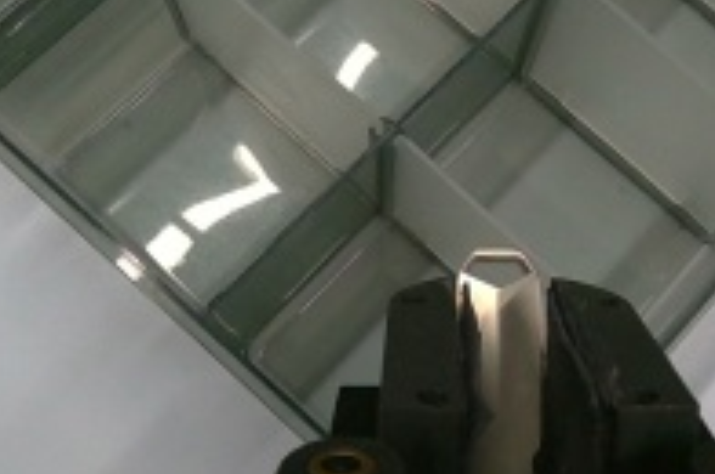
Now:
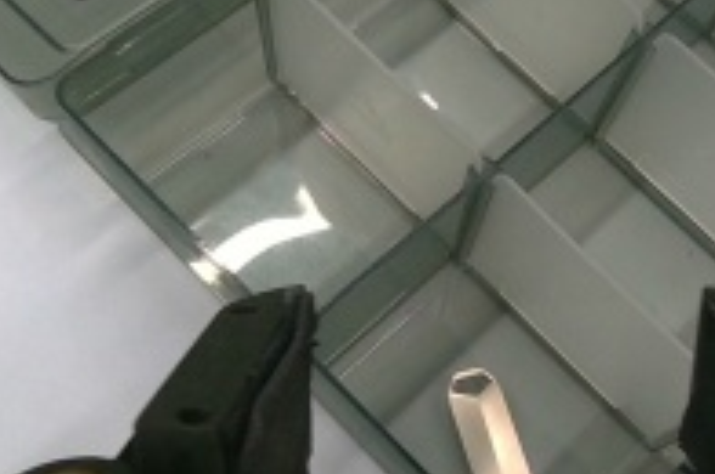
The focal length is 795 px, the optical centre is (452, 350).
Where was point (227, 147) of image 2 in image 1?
[147, 114]
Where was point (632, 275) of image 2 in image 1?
[563, 217]
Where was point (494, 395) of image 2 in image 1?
hidden
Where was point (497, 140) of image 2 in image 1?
[421, 85]
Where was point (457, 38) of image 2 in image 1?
out of view
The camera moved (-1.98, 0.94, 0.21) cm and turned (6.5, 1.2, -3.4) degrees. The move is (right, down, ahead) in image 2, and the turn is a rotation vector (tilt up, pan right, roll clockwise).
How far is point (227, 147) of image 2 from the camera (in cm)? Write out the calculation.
Match in image 1: (147, 114)
Lens distortion: small
Without the rotation = (147, 114) rotated by (-6.5, -1.2, 3.4) degrees = (148, 190)
Disparity in x = 148 - 227 = -79 px
Pixels from centre = 148 - 452 = -304 px
Depth = (focal length * move right - pixels from centre * move ahead) / disparity = (795 * (-1.98) - (-304) * 0.21) / (-79) = (-1574.1 - (-63.84)) / (-79) = -1510.26 / (-79) = 19.1 cm
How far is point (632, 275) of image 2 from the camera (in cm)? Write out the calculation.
Match in image 1: (563, 217)
Lens distortion: small
Without the rotation = (563, 217) rotated by (-6.5, -1.2, 3.4) degrees = (550, 315)
Disparity in x = 550 - 632 = -82 px
Pixels from centre = 550 - 452 = 98 px
Depth = (focal length * move right - pixels from centre * move ahead) / disparity = (795 * (-1.98) - 98 * 0.21) / (-82) = (-1574.1 - 20.58) / (-82) = -1594.68 / (-82) = 19.4 cm
